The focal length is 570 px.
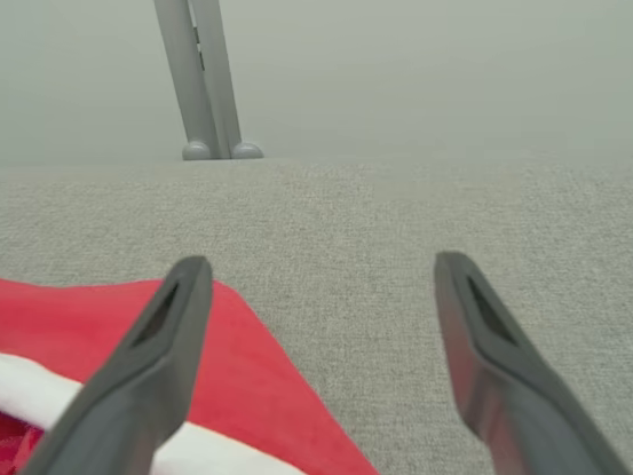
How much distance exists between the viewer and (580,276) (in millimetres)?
272

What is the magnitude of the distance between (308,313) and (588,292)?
12.9cm

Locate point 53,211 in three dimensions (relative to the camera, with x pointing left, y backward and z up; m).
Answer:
(0.170, -0.362, 0.017)

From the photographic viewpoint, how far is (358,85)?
66.2 cm

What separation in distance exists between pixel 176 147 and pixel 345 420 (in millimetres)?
594

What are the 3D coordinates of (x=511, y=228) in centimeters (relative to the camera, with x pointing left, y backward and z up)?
(-10.6, -30.9, 0.5)

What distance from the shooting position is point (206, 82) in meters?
0.68

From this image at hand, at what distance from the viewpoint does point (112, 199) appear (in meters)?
0.37

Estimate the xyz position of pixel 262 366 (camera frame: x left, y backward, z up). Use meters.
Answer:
(0.019, -0.204, -0.047)

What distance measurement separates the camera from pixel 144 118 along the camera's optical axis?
2.380 ft

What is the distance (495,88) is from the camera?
2.130ft

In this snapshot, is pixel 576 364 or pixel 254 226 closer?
pixel 576 364

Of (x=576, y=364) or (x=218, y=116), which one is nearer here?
(x=576, y=364)

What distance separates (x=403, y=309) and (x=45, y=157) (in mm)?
667

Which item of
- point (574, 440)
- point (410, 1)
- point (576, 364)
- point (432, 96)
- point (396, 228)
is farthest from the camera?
point (432, 96)

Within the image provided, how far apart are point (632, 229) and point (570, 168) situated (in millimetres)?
80

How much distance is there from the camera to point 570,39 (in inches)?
24.01

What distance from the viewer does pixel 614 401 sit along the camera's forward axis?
21.5 centimetres

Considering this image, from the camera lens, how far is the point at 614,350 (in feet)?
0.77

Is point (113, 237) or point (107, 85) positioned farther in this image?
point (107, 85)

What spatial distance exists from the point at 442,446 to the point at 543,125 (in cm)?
55.4

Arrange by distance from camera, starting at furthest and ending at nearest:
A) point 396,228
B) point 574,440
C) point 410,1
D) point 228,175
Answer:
point 410,1 > point 228,175 > point 396,228 > point 574,440

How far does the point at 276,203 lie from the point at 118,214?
0.10 metres
